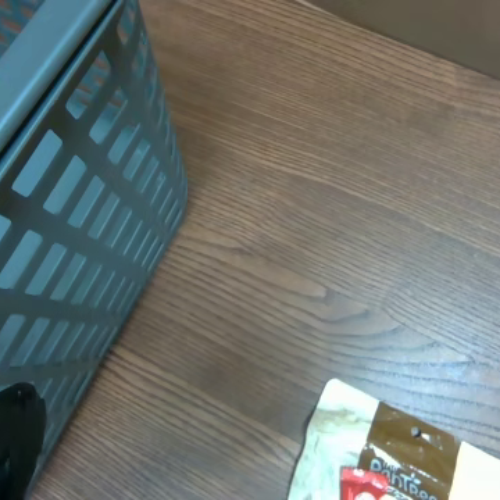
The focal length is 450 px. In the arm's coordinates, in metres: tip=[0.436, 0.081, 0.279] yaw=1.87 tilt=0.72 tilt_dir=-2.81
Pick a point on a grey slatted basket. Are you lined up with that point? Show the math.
Grey slatted basket: at (3, 256)
Going straight down, the gripper lands at: (284, 384)
Gap right in the image ~ -0.108 m
Gap up in the image ~ 0.050 m
Image right, in the arm's axes = (cos(yaw), sin(yaw)) = (cos(1.87), sin(1.87)) = (-0.295, 0.956)
Image up, in the arm's axes = (-sin(yaw), cos(yaw)) = (-0.956, -0.295)
Move = gap right * image right + gap up * image up = -0.108 * (-0.295, 0.956) + 0.050 * (-0.956, -0.295) = (-0.016, -0.118) m
New position = tip + move = (0.436, 0.081) + (-0.016, -0.118) = (0.420, -0.037) m
Length of the move = sqrt((-0.016)**2 + (-0.118)**2) = 0.119 m
Lined up (within 0.02 m)? 0.119 >= 0.02, so no
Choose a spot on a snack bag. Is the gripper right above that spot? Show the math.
Snack bag: at (377, 456)
Going straight down, the gripper lands at: (284, 384)
Gap right in the image ~ 0.071 m
Gap up in the image ~ -0.052 m
Image right, in the arm's axes = (cos(yaw), sin(yaw)) = (cos(1.87), sin(1.87)) = (-0.295, 0.956)
Image up, in the arm's axes = (-sin(yaw), cos(yaw)) = (-0.956, -0.295)
Move = gap right * image right + gap up * image up = 0.071 * (-0.295, 0.956) + (-0.052) * (-0.956, -0.295) = (0.029, 0.083) m
New position = tip + move = (0.436, 0.081) + (0.029, 0.083) = (0.465, 0.164) m
Length of the move = sqrt(0.029**2 + 0.083**2) = 0.088 m
Lined up (within 0.02 m)? 0.088 >= 0.02, so no
